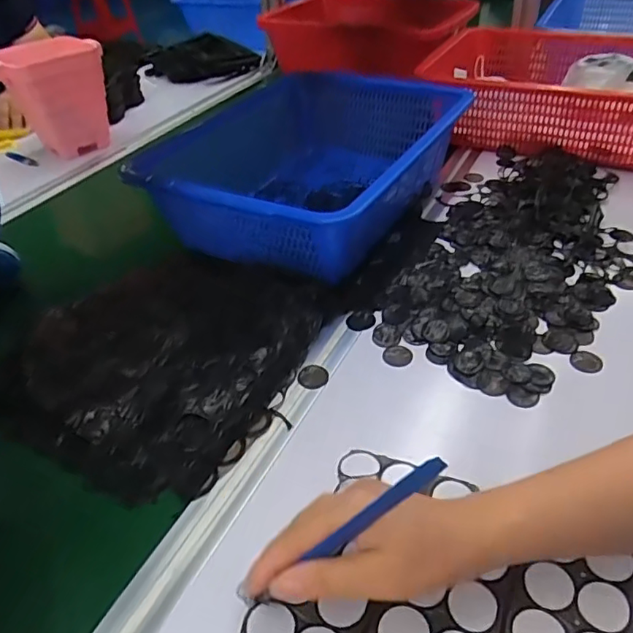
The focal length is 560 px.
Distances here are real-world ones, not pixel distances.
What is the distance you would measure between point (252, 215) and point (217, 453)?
222 millimetres

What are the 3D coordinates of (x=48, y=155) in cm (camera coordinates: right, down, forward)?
(-43.0, -25.9, 91.6)

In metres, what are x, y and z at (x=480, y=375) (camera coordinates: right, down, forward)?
(0.147, 0.053, 0.496)

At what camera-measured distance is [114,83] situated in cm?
104.7

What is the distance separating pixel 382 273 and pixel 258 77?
74.4cm

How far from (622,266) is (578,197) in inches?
4.92

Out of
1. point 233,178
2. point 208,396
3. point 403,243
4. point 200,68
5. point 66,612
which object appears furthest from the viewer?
point 200,68

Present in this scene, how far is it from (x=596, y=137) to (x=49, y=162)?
32.79 inches

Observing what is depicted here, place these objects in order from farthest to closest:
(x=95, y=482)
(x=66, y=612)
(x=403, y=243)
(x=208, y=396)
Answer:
(x=403, y=243)
(x=208, y=396)
(x=95, y=482)
(x=66, y=612)

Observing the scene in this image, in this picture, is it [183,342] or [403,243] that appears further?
[403,243]

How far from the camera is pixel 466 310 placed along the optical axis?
55.5 cm

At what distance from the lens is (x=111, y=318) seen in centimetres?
58.4

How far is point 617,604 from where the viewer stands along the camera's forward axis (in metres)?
0.345

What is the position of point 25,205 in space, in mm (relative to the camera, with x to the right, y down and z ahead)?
(-479, -183, 941)

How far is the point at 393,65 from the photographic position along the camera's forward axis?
3.454 feet

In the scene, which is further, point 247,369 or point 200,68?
point 200,68

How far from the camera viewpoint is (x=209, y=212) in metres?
0.580

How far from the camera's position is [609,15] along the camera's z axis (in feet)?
3.969

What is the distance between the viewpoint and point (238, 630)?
1.154 feet

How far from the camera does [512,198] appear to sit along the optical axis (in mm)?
706

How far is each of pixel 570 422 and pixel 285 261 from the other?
31.7cm

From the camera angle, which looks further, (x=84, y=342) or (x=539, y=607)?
(x=84, y=342)

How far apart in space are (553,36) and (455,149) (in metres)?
0.262
